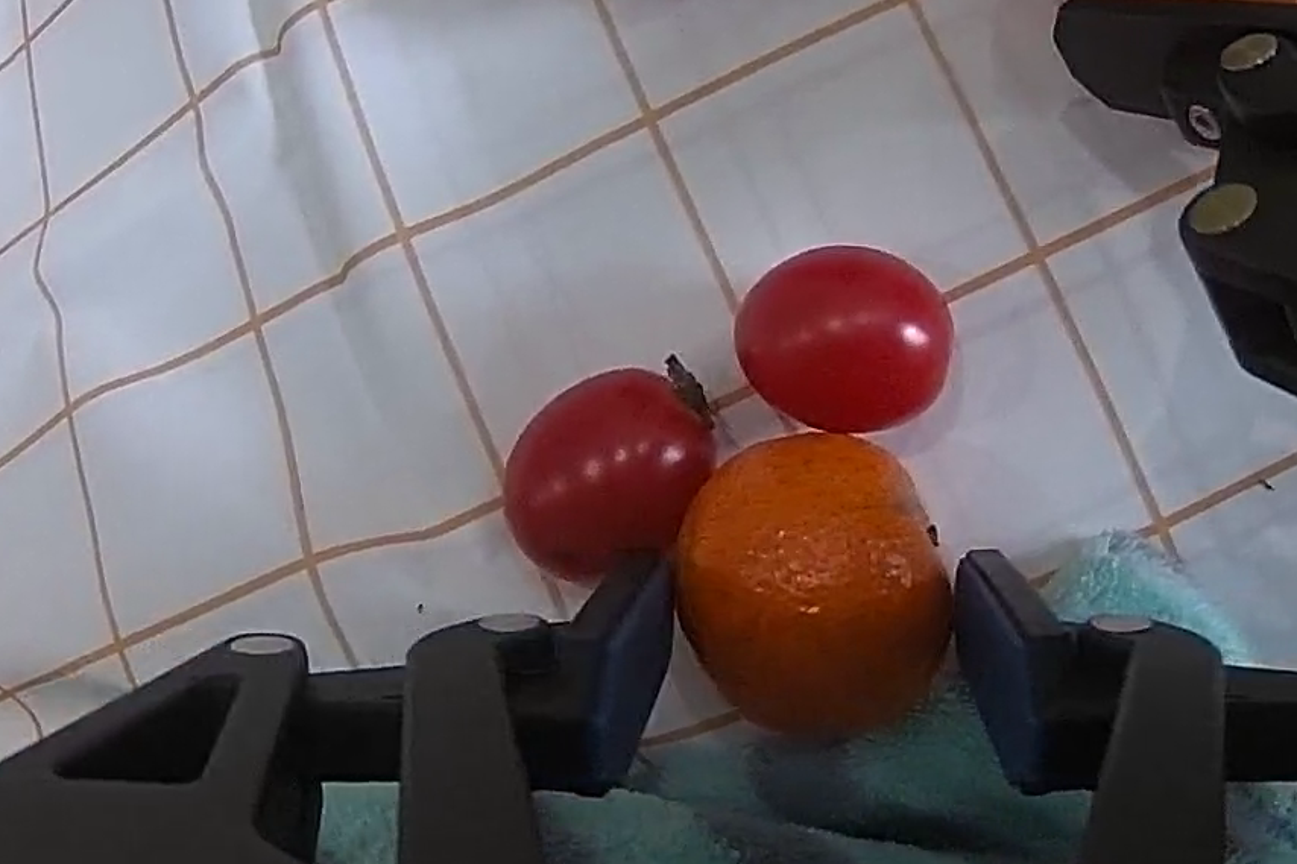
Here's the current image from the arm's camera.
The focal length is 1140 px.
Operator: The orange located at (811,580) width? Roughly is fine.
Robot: 3 cm
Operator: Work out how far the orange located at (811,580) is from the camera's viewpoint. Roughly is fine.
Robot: 13 cm
